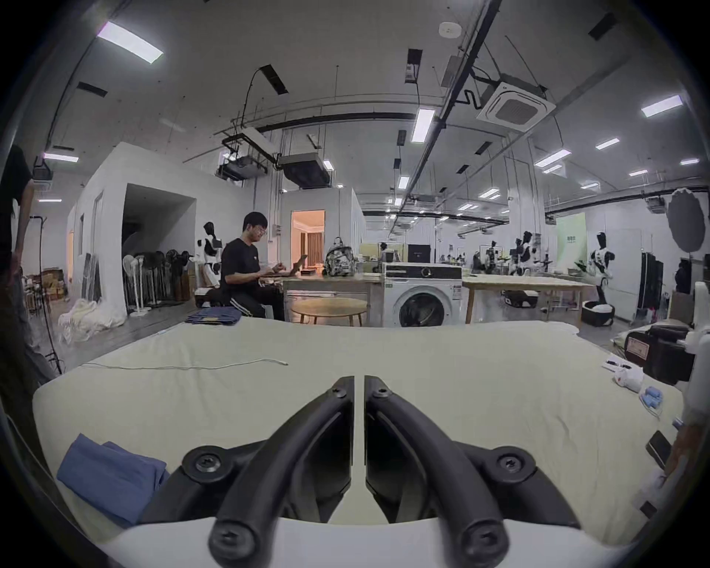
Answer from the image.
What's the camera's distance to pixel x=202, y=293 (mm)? 3096mm.
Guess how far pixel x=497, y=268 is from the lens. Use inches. 225.0in.
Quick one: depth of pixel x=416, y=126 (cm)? 317.8cm.
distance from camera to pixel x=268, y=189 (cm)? 568.9cm.
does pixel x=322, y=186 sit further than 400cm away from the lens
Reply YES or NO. YES.
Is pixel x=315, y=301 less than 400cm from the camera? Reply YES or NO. YES.
